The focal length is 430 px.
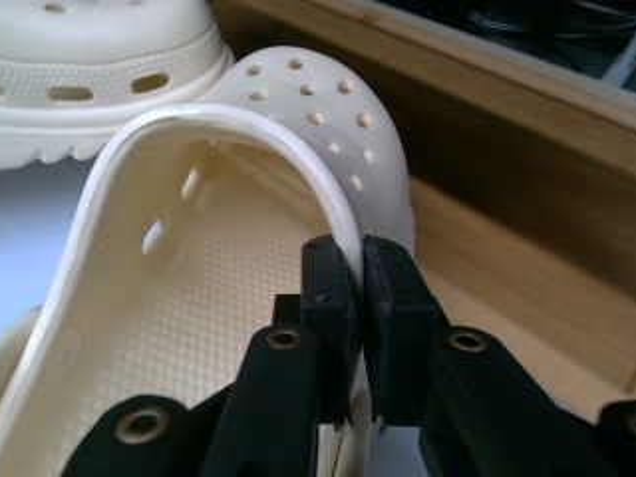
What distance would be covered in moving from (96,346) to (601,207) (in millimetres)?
277

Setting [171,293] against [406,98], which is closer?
[171,293]

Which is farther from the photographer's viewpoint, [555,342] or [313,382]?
[555,342]

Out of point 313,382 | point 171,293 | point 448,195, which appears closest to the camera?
point 313,382

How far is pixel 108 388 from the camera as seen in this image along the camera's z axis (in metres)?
0.17

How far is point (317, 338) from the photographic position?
0.233 feet

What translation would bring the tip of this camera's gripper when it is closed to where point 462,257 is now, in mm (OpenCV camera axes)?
(73, 4, 127)

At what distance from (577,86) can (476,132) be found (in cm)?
9.9

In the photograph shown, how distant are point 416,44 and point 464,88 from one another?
0.07m

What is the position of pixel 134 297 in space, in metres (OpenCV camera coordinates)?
(-0.078, 0.025, 0.180)

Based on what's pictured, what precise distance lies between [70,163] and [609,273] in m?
0.33

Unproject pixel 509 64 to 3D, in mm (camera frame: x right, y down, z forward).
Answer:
(153, -139, 347)

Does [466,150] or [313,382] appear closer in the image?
[313,382]

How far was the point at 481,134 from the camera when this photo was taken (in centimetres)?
30.0

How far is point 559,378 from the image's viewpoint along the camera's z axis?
0.636 ft

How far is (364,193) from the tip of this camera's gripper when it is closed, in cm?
4.5

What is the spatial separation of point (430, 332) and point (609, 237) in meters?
0.22

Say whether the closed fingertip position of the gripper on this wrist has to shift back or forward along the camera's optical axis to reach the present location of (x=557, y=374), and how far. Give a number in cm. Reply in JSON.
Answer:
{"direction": "forward", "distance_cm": 8.3}

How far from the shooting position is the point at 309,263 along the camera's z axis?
93 mm

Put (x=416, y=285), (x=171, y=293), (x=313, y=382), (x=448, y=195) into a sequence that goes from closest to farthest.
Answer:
(x=313, y=382)
(x=416, y=285)
(x=171, y=293)
(x=448, y=195)

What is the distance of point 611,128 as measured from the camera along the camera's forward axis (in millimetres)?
299

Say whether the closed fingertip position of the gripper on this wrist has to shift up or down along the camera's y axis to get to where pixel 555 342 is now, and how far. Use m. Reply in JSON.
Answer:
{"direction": "down", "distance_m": 0.043}

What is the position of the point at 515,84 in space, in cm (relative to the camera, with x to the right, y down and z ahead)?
(15.0, -11.8, 33.1)

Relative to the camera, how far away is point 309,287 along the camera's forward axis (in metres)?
0.08

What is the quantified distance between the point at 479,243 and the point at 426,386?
0.19m

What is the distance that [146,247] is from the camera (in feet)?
0.60

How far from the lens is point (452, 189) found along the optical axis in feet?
0.89
